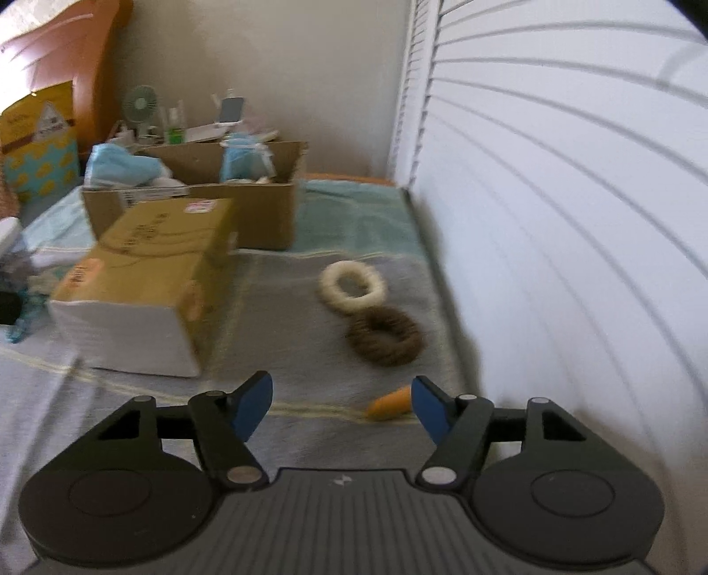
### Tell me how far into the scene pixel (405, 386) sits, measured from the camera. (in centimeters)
18.9 centimeters

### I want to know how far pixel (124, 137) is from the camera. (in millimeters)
680 millimeters

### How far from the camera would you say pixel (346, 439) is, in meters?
0.160 meters

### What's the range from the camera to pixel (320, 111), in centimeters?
84.2 centimeters

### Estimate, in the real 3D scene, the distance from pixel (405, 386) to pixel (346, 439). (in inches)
2.0 inches

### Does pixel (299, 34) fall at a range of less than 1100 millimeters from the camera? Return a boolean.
true

